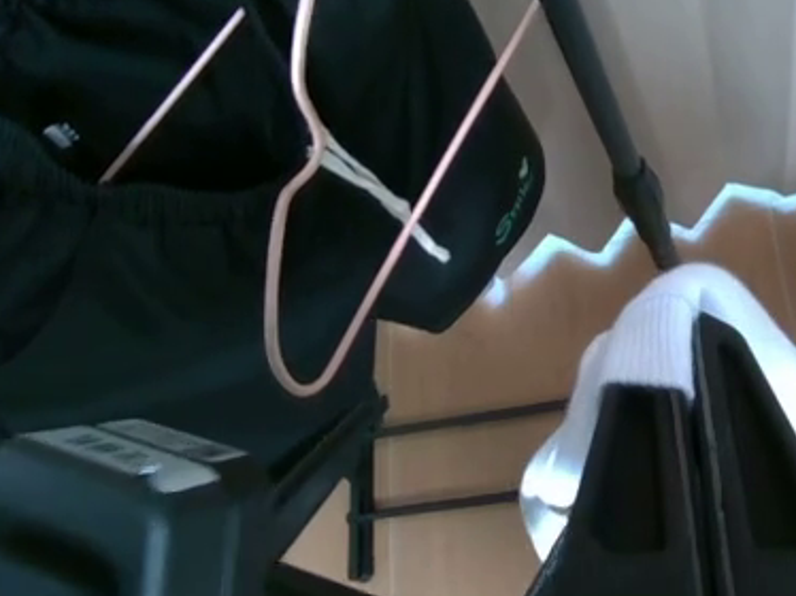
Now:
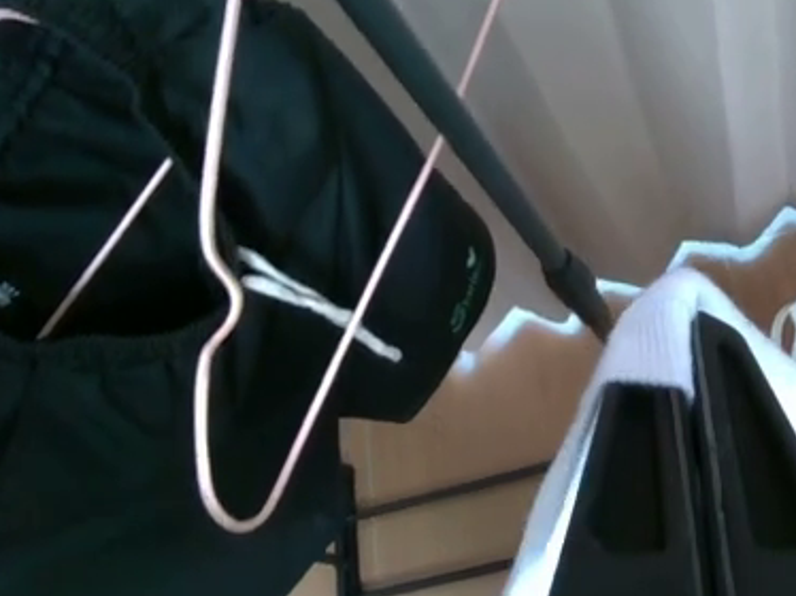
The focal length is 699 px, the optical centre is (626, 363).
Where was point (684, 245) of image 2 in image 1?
[727, 188]
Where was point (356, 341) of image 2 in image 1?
[413, 232]
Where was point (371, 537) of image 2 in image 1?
[387, 456]
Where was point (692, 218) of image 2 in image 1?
[741, 161]
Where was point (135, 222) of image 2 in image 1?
[200, 75]
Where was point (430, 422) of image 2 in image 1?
[454, 348]
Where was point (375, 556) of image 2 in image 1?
[390, 475]
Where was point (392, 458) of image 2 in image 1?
[414, 382]
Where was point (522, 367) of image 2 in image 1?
[551, 300]
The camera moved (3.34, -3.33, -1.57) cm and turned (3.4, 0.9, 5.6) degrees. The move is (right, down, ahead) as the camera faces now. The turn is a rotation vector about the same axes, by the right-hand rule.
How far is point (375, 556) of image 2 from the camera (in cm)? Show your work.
Match in image 1: (390, 475)
Lens distortion: small
Corrected for the turn = (390, 475) rotated by (-3.4, -0.9, -5.6) degrees = (389, 542)
Parallax in x = 389 - 375 = 14 px
Pixels from centre = 389 - 626 = -237 px
Depth = (focal length * move right - pixels from centre * move ahead) / parallax = (699 * 3.34 - (-237) * (-1.57)) / 14 = (2334.66 - 372.09) / 14 = 1962.57 / 14 = 140.2 cm
